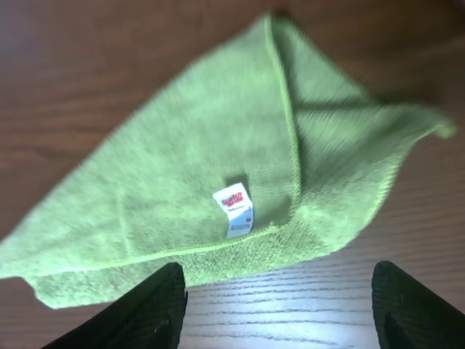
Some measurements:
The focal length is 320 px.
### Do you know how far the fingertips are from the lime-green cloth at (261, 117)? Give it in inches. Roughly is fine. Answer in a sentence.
The gap from the gripper tips to the lime-green cloth is around 6 in.

